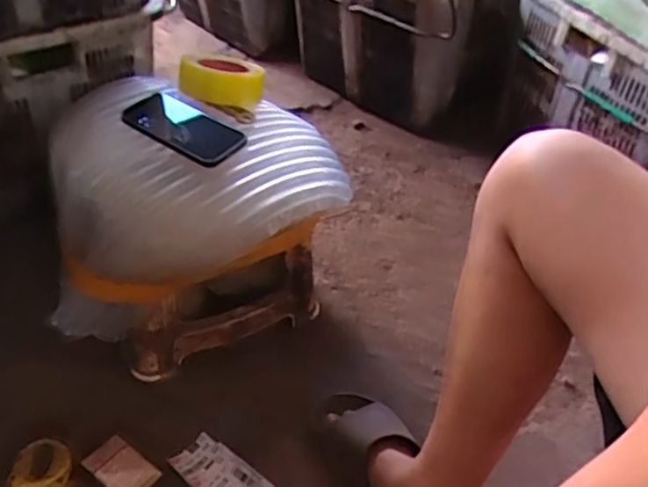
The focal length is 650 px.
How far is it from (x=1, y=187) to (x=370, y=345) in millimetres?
663

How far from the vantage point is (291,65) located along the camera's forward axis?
162.7cm

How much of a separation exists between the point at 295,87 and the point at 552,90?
2.078 ft

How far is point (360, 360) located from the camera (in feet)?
3.295

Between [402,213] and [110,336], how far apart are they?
2.102ft

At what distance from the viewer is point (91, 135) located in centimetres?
84.8

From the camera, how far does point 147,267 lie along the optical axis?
0.846 m

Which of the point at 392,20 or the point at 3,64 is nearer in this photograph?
the point at 3,64

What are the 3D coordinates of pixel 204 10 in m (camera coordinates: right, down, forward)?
(-0.312, -0.604, 1.681)

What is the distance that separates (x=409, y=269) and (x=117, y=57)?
2.067 ft

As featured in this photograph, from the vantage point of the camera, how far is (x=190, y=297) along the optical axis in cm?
104.0

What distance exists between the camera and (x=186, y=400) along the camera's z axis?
93.8 centimetres

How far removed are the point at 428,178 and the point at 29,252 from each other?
0.816m

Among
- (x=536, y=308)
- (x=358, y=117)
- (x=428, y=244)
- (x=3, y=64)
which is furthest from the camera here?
(x=358, y=117)

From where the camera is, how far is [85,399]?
97.2 cm

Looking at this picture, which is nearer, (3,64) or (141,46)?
(3,64)

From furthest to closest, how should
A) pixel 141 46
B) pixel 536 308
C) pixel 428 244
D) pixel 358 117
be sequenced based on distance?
1. pixel 358 117
2. pixel 428 244
3. pixel 141 46
4. pixel 536 308

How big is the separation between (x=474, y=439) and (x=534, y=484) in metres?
0.206

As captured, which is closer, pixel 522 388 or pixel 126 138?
pixel 522 388

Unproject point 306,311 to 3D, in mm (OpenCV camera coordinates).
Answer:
(-27, 108, 1025)

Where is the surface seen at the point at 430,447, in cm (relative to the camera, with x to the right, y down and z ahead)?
(11.9, 22.6, 71.9)

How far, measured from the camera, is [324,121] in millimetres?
1553

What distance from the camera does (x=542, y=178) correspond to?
61.2 centimetres
